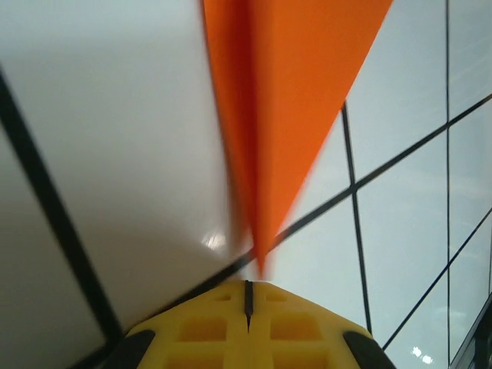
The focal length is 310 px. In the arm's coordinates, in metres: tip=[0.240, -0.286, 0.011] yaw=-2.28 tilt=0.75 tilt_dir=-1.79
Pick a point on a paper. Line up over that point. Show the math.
Paper: at (296, 108)
Going straight down, the gripper lands at: (242, 293)
Error right in the image ≈ 0.017 m
Error up in the image ≈ 0.058 m
Image right, in the arm's axes = (cos(yaw), sin(yaw)) = (cos(-2.28), sin(-2.28)) = (-0.651, -0.759)
Image up, in the arm's axes = (-sin(yaw), cos(yaw)) = (0.759, -0.651)
Move = error right * image right + error up * image up = 0.017 * (-0.651, -0.759) + 0.058 * (0.759, -0.651) = (0.033, -0.051) m
Target = tip + move = (0.240, -0.286) + (0.033, -0.051) = (0.273, -0.337) m
Distance to move = sqrt(0.033^2 + (-0.051)^2) = 0.061 m
Lined up already (within 0.02 m)? 0.061 >= 0.02, so no
